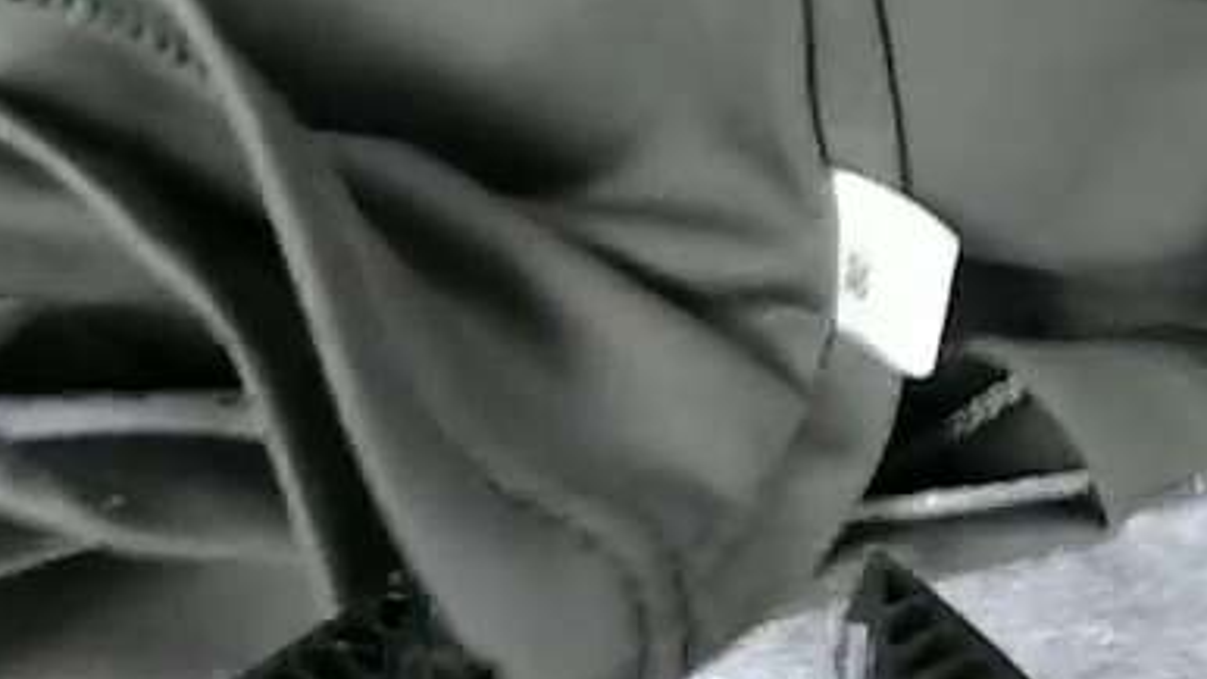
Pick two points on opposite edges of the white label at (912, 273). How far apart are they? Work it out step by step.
Actual size ~ 1.3 cm
Edges: (836, 273), (955, 273)
Size in pixels = 955 - 836 = 119 px
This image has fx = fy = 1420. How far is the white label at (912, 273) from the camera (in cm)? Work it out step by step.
Depth = focal length * actual size / size in pixels = 1420 * 1.3 / 119 = 15.5 cm
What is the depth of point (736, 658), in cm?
19.0
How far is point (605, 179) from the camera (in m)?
0.16
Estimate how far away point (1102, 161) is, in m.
0.16
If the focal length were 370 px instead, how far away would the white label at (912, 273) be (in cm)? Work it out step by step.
Depth = focal length * actual size / size in pixels = 370 * 1.3 / 119 = 4.0 cm
